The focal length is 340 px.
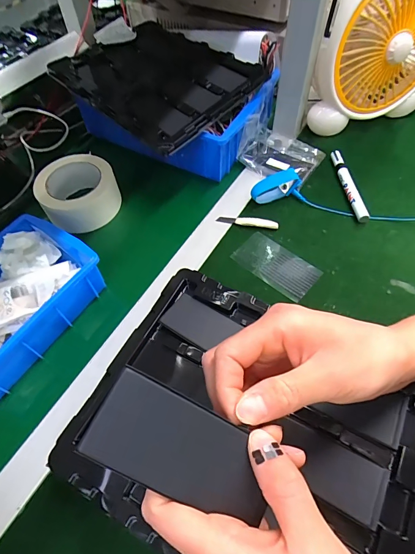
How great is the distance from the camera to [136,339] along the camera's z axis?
1.093 feet

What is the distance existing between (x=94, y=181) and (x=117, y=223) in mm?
79

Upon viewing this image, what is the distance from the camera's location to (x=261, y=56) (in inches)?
20.43

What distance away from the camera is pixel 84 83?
0.50m

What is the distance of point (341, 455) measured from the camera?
27.3 cm

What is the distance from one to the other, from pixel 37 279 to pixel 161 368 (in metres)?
0.20

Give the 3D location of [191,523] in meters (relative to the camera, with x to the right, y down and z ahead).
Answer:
(-0.007, 0.112, 0.156)

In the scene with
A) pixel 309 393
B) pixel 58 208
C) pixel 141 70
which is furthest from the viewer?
pixel 141 70

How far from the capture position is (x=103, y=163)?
50.1 centimetres

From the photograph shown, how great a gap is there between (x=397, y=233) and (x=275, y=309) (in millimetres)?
348

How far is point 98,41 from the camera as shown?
22.25 inches

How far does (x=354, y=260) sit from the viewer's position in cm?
44.7

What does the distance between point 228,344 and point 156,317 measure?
0.15 metres

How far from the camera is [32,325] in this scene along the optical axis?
0.36m

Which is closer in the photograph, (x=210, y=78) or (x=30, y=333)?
(x=30, y=333)

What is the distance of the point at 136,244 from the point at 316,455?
373mm

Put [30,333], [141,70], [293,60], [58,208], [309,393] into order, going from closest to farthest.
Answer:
1. [309,393]
2. [30,333]
3. [58,208]
4. [141,70]
5. [293,60]

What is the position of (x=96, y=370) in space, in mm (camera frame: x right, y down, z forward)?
(-124, 104, 380)

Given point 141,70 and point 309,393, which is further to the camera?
point 141,70

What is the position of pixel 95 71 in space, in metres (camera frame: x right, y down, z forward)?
(-0.170, -0.312, 0.519)

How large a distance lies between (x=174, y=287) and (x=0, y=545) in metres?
0.28

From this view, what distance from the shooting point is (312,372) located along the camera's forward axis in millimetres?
191

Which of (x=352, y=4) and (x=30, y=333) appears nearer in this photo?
(x=30, y=333)
